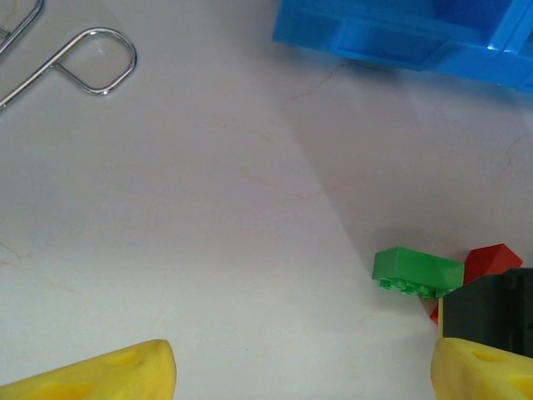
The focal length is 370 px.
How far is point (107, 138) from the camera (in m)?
0.226
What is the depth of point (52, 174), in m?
0.214
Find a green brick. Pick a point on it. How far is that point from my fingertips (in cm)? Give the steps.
Where the fingertips would meet: at (303, 358), depth ≈ 9.4 cm
Green brick: at (414, 273), depth ≈ 22.2 cm
Ahead = object depth - fingertip depth = 22.2 - 9.4 = 12.8 cm
Right of the fingertips ≈ 7.0 cm
Down from the fingertips ≈ -0.4 cm
Straight-line distance = √(ahead² + right² + down²) = √(12.8² + 7.0² + (-0.4)²) = 14.6 cm
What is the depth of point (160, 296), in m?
0.214
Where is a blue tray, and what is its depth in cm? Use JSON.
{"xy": [530, 45], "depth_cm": 25.0}
